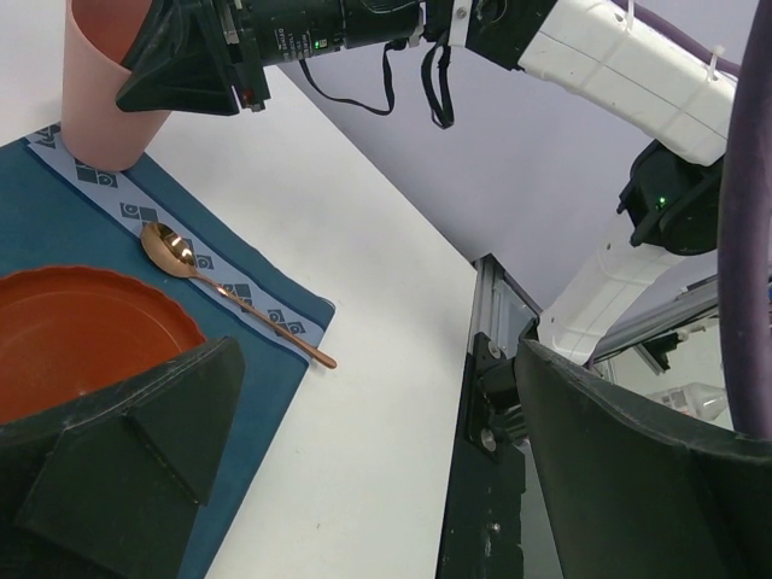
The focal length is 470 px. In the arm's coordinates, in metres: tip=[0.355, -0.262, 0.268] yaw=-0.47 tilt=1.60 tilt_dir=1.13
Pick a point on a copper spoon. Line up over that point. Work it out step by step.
Copper spoon: at (167, 250)
Going straight down, the gripper lands at: (104, 517)
Gap right in the image ~ -0.037 m (measured parallel to the ground, though from here the point appears right of the landing spot)
Gap up in the image ~ 0.200 m
Image right, in the arm's axes = (cos(yaw), sin(yaw)) = (cos(-0.47), sin(-0.47)) = (0.892, -0.453)
Image up, in the arm's axes = (-sin(yaw), cos(yaw)) = (0.453, 0.892)
Move = gap right * image right + gap up * image up = -0.037 * (0.892, -0.453) + 0.200 * (0.453, 0.892) = (0.058, 0.195) m
New position = tip + move = (0.355, -0.262) + (0.058, 0.195) = (0.413, -0.067) m
Distance to move = sqrt(0.058**2 + 0.195**2) = 0.203 m
Lined up before moving (within 0.02 m)? 0.203 >= 0.02, so no
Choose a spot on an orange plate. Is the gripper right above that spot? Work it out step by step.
Orange plate: at (81, 328)
Going straight down, the gripper lands at: (104, 517)
Gap right in the image ~ -0.063 m
Gap up in the image ~ 0.111 m
Image right, in the arm's axes = (cos(yaw), sin(yaw)) = (cos(-0.47), sin(-0.47)) = (0.892, -0.453)
Image up, in the arm's axes = (-sin(yaw), cos(yaw)) = (0.453, 0.892)
Move = gap right * image right + gap up * image up = -0.063 * (0.892, -0.453) + 0.111 * (0.453, 0.892) = (-0.006, 0.128) m
New position = tip + move = (0.355, -0.262) + (-0.006, 0.128) = (0.349, -0.134) m
Distance to move = sqrt((-0.006)**2 + 0.128**2) = 0.128 m
Lined up (within 0.02 m)? 0.128 >= 0.02, so no
